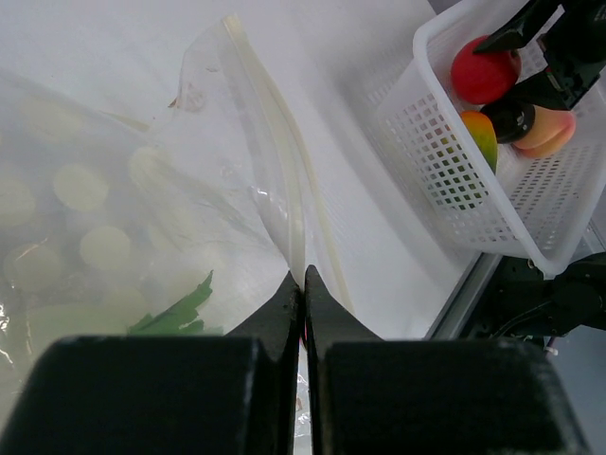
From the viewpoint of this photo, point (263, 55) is 0.36 m away.
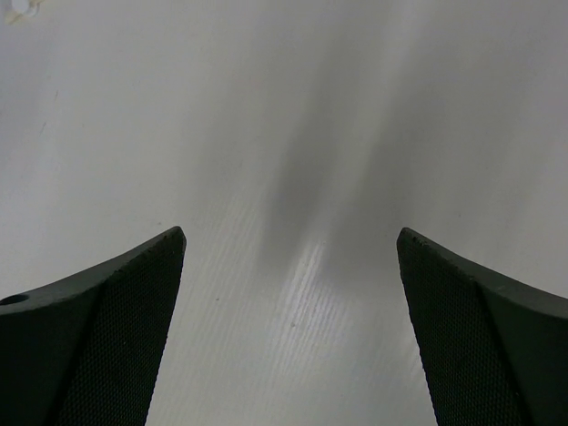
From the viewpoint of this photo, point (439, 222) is 0.21 m away.
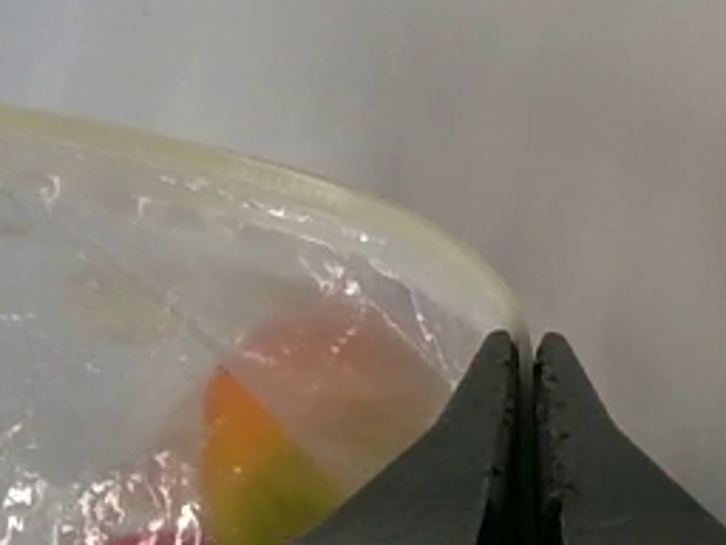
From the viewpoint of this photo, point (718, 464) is 0.22 m away.
